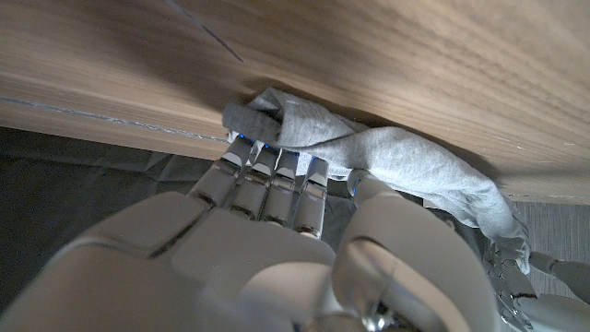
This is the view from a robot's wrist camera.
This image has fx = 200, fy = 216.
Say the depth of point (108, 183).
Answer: About 43.9 centimeters from the camera.
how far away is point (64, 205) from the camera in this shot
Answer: Looks like 40.9 centimeters.
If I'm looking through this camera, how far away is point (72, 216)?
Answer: About 41.1 centimeters.
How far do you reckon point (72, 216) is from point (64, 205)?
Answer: They're about 2.5 centimeters apart.
